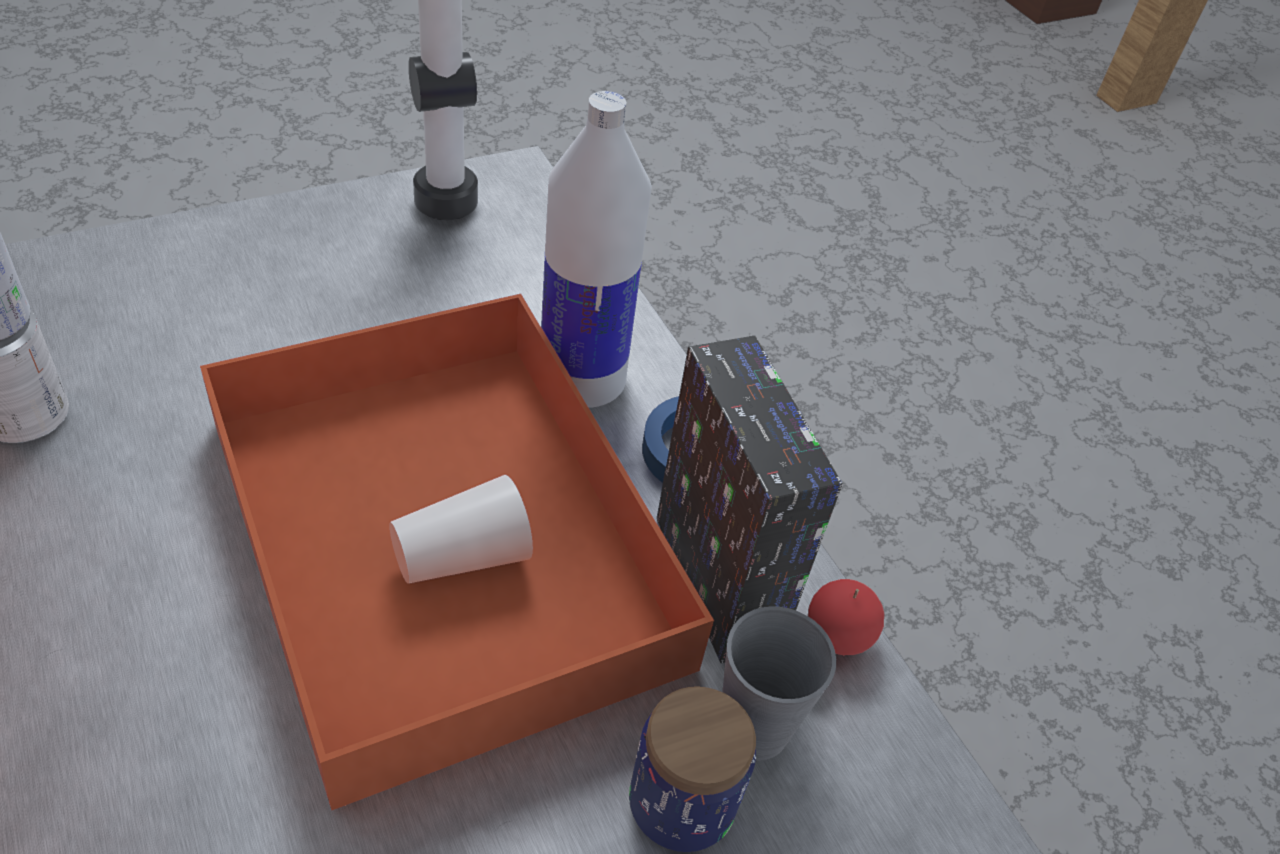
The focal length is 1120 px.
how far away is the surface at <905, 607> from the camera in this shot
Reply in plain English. In camera coordinates, the surface at <905, 607> has a depth of 71.2in.
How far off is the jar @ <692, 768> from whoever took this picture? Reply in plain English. The jar @ <692, 768> appears at a camera distance of 28.9in.
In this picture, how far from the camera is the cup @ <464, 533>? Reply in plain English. The cup @ <464, 533> appears at a camera distance of 35.2in.
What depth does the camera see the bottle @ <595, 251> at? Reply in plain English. From the viewpoint of this photo, the bottle @ <595, 251> is 37.4in away.
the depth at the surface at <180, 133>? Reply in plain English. The distance between the lens and the surface at <180, 133> is 97.5in.
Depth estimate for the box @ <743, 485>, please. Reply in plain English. The box @ <743, 485> has a depth from the camera of 31.3in.
